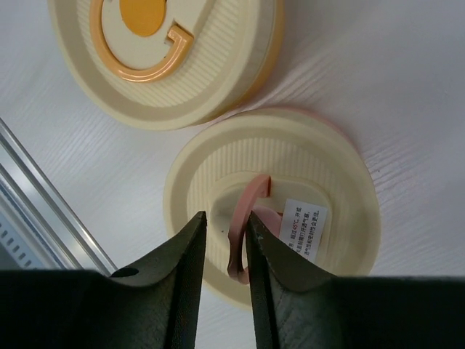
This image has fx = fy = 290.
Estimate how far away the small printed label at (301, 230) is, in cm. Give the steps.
Actual span: about 2.0 cm
Opposite edges: (281, 225), (321, 235)
Apparent span = sqrt((321 - 281)^2 + (235 - 225)^2) = 41 px
Depth = focal length * actual span / apparent span = 290 * 2.0 / 41 = 14.1 cm
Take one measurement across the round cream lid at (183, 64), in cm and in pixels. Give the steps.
Actual span: about 11.3 cm
Opposite edges: (67, 64), (273, 64)
Apparent span = 273 - 67 = 206 px
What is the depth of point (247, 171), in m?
0.145
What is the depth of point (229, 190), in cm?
14.8
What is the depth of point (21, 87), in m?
0.257
